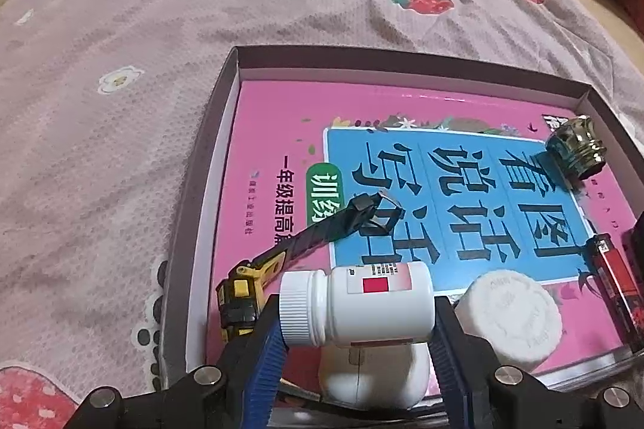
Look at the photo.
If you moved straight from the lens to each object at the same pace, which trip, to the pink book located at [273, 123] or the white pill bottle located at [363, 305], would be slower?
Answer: the pink book
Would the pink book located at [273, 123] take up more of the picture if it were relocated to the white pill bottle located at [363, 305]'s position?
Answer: yes
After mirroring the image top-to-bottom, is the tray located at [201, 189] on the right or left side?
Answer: left
